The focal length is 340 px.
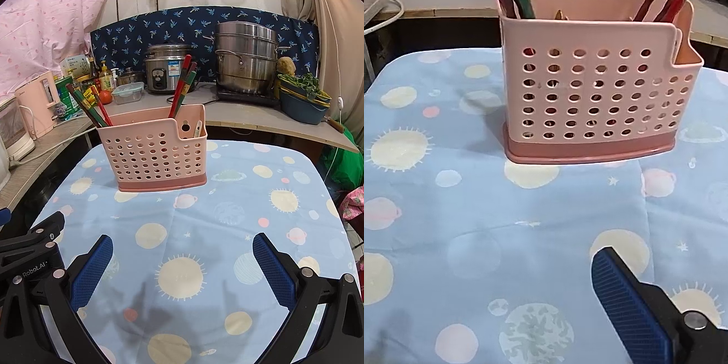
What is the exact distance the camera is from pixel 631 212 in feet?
0.976

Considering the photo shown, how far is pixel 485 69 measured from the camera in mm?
428

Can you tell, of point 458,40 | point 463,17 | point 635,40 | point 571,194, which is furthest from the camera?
point 458,40

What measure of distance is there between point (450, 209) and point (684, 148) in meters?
0.255

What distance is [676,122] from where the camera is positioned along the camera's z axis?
0.330 m

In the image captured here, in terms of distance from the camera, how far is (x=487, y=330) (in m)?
0.224

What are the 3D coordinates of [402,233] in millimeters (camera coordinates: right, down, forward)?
(-119, 46, 264)

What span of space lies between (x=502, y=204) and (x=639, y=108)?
0.152 metres

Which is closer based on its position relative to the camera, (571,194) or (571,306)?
(571,306)

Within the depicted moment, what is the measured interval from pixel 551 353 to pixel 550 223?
4.30 inches

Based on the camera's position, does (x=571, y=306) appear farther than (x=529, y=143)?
No

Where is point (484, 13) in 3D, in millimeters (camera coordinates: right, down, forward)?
(-87, -268, 482)

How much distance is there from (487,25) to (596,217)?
0.383 m

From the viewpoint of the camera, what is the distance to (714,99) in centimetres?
42.3

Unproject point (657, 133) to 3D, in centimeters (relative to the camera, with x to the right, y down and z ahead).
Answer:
(11.7, -4.7, 33.3)

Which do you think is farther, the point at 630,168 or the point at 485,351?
the point at 630,168

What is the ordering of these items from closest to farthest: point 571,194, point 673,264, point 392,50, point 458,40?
point 673,264, point 571,194, point 458,40, point 392,50

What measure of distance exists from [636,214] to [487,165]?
0.149 meters

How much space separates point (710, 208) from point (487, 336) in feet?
0.764

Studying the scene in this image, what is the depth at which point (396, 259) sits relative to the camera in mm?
248

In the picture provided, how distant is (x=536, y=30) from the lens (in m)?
0.223

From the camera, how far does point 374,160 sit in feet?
1.024

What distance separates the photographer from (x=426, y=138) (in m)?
0.339
